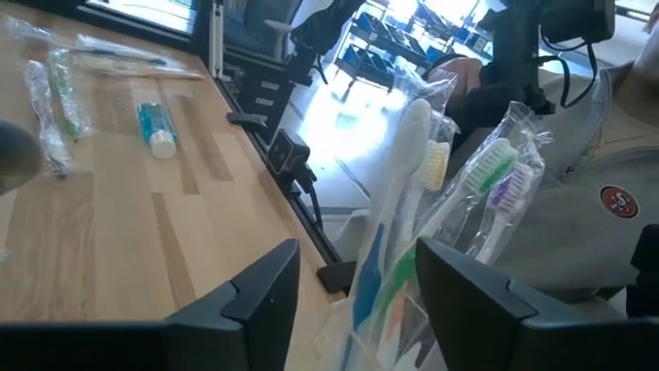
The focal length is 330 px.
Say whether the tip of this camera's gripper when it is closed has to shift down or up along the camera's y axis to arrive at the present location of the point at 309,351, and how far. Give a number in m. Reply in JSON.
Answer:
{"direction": "down", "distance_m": 0.099}

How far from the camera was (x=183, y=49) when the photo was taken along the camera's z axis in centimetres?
66.2

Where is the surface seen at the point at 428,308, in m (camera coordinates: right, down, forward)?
(0.028, 0.034, 0.096)

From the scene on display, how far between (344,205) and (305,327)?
1878mm

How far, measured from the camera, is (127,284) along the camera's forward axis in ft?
0.73

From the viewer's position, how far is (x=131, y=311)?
8.23 inches

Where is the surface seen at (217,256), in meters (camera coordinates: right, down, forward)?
(-0.094, 0.056, 0.275)

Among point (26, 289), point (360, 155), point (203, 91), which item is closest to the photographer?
point (26, 289)

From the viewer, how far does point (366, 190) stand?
8.073 feet

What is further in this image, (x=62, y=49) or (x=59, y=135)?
(x=62, y=49)

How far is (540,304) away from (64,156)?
353 millimetres

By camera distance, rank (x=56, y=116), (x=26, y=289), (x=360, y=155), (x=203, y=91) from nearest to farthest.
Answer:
(x=26, y=289)
(x=56, y=116)
(x=203, y=91)
(x=360, y=155)

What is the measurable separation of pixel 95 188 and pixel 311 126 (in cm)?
286.4

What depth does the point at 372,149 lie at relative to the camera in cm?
327.4

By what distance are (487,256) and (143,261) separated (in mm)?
230

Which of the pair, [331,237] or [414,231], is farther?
[331,237]

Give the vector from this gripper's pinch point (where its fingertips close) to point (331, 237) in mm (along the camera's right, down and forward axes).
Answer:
(-11, 34, 254)

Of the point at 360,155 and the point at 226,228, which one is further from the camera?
the point at 360,155

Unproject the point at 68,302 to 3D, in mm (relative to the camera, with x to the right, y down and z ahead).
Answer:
(-157, 68, 197)

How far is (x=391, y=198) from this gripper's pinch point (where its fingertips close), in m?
0.04

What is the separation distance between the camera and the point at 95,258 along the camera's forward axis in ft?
0.75

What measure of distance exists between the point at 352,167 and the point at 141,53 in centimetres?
220.8

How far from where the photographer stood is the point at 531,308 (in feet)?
0.20

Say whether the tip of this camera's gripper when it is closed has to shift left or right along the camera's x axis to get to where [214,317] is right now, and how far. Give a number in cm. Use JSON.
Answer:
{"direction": "left", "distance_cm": 3.0}

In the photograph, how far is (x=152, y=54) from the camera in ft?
1.89

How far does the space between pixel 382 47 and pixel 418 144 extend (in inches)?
192.33

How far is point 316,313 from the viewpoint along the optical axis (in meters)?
0.27
